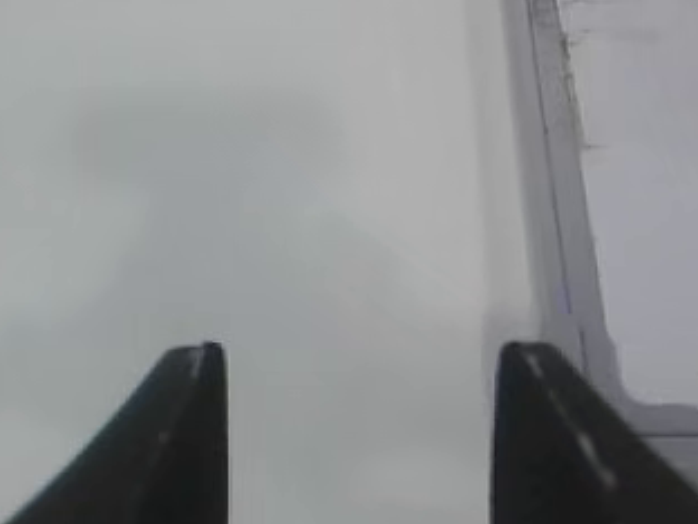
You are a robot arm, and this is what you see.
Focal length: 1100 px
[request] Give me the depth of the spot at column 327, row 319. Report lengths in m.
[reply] About 0.359 m
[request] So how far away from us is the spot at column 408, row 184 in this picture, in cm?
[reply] About 38.5 cm
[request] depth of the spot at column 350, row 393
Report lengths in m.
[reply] About 0.344 m
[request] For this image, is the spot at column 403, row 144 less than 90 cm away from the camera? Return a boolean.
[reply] True
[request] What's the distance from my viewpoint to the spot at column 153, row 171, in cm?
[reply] About 39.5 cm
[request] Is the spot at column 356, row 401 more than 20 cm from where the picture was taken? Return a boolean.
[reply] True
